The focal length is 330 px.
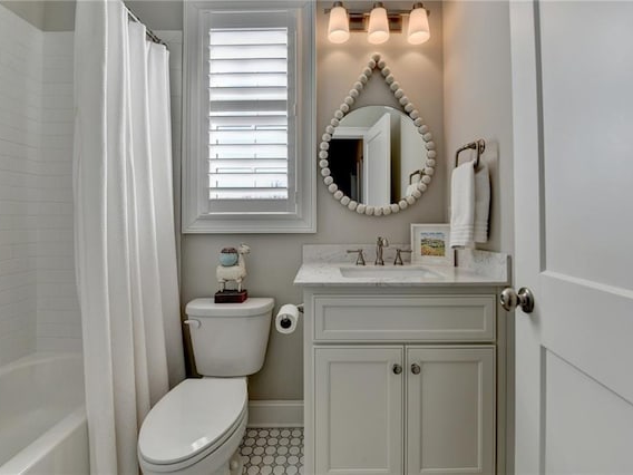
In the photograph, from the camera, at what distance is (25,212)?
65.6 inches

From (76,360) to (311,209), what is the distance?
1349 millimetres

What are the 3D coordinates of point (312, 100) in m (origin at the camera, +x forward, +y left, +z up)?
(1.86, 0.02, 0.77)

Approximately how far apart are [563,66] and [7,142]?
2171 millimetres

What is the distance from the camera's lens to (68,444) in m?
1.18

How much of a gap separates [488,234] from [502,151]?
347 mm

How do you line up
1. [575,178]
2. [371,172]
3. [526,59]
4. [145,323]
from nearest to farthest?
1. [575,178]
2. [526,59]
3. [145,323]
4. [371,172]

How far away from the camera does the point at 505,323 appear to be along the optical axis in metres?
1.22

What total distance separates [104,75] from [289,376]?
1.65 meters

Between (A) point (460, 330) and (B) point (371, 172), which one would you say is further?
(B) point (371, 172)

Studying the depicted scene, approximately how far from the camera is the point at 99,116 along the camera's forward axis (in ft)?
4.17

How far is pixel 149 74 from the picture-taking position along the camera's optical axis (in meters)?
1.73

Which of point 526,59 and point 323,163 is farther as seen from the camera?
point 323,163

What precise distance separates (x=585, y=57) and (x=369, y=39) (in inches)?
56.6

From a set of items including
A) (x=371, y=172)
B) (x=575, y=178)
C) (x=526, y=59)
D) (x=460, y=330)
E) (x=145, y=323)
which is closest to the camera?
(x=575, y=178)

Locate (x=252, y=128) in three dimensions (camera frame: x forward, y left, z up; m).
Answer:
(1.89, 0.36, 0.61)

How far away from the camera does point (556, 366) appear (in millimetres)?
701

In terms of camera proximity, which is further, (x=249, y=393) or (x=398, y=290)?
(x=249, y=393)

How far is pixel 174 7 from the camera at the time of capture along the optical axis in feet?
6.35

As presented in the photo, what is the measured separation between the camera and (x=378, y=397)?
4.13 ft

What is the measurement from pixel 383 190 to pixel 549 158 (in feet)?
3.81

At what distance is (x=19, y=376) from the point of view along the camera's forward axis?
158 centimetres

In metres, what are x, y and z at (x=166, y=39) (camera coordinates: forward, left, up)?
(1.91, 0.84, 1.12)
